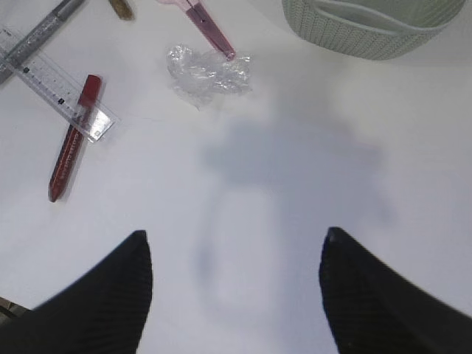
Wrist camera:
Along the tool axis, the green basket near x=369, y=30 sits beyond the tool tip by 21 cm.
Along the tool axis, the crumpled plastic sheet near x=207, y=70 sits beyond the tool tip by 28 cm.
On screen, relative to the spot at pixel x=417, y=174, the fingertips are lower.
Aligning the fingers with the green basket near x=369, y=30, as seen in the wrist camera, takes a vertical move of 5 cm up.
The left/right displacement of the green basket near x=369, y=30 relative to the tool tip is 11 cm to the right.
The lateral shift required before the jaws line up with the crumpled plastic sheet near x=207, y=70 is 2 cm to the left.
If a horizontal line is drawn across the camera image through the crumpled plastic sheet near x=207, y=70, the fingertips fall below it.
